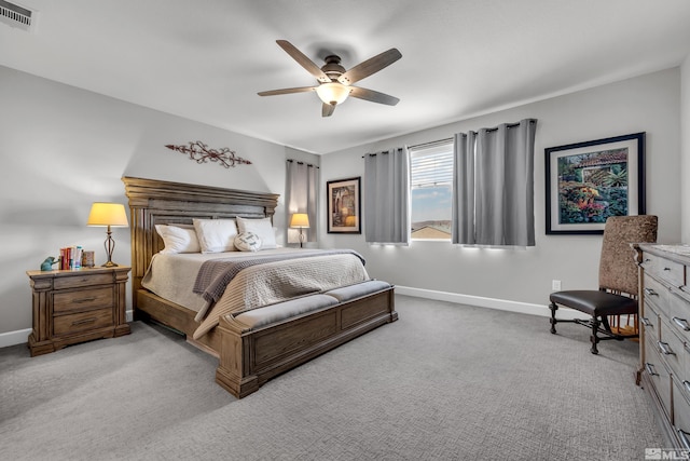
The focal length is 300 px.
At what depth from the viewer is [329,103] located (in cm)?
266

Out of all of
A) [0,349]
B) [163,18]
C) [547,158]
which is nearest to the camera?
[163,18]

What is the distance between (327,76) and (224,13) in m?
0.82

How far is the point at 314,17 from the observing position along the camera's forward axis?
6.86ft

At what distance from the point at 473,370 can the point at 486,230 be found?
210cm

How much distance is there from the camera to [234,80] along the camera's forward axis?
2982 millimetres

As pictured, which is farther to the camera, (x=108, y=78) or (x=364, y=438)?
(x=108, y=78)

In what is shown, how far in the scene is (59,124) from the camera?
9.88 feet

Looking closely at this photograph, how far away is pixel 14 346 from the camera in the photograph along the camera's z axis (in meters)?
2.71

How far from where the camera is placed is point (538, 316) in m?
3.44

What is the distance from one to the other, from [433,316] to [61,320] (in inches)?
144

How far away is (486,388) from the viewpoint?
194 centimetres

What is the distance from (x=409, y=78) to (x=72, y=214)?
3.72 meters

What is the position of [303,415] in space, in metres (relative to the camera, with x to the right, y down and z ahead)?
(-0.24, 1.05, 1.68)

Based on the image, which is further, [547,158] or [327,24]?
[547,158]

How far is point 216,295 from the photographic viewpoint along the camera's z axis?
2279 millimetres

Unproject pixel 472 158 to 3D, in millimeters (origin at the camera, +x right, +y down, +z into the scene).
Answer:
(1681, -950, 3906)

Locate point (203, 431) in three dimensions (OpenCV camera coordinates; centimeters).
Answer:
(-74, 105, 155)

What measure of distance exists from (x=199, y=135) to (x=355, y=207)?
265 centimetres

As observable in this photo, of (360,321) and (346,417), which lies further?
(360,321)

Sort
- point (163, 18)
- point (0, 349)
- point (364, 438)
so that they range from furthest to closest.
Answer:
point (0, 349) → point (163, 18) → point (364, 438)

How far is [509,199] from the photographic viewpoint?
143 inches

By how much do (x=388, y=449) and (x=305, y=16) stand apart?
268cm
